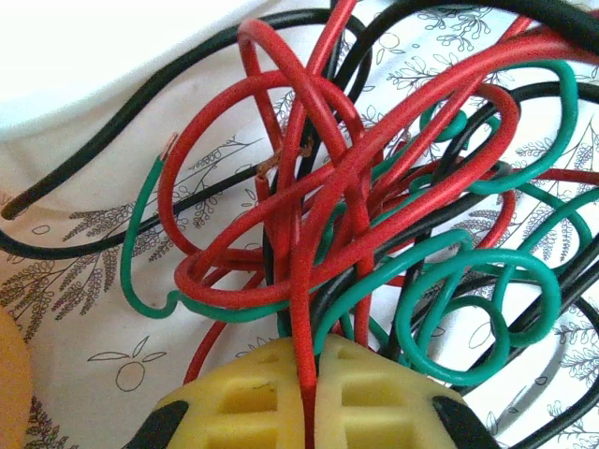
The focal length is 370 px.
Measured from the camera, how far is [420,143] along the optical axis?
0.079m

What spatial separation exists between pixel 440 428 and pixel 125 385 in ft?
0.298

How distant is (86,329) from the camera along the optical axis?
0.111 meters

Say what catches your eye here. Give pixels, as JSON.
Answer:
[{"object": "red cable", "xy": [301, 309]}, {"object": "green cable", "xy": [487, 257]}]

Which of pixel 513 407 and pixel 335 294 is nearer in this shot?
pixel 335 294

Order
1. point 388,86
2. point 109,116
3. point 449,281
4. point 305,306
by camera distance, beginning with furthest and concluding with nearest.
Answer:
point 388,86, point 109,116, point 449,281, point 305,306

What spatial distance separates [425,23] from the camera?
0.160 m

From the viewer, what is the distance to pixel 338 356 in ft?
0.263

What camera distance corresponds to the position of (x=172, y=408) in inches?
2.45

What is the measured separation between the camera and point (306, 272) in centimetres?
6.7

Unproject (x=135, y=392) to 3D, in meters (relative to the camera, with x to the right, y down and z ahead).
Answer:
(-0.049, 0.049, 0.106)

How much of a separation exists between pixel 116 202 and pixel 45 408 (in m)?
0.065

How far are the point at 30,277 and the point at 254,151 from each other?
0.084m

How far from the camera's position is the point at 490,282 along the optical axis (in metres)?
0.111

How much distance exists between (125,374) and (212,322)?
1.14 inches

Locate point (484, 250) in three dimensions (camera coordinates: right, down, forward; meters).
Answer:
(0.040, 0.005, 0.079)

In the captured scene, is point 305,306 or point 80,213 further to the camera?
point 80,213

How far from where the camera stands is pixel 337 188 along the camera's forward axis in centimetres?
6.2
